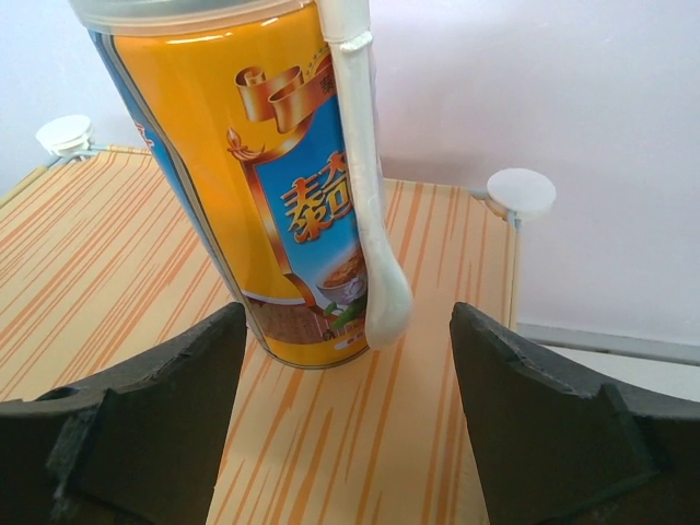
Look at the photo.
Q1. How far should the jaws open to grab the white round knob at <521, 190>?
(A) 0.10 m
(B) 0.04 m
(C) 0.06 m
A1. (B) 0.04 m

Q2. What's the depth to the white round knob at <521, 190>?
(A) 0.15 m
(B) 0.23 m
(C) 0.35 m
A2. (B) 0.23 m

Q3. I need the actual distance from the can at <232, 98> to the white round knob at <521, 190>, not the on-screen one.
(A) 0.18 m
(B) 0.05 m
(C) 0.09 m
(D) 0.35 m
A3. (A) 0.18 m

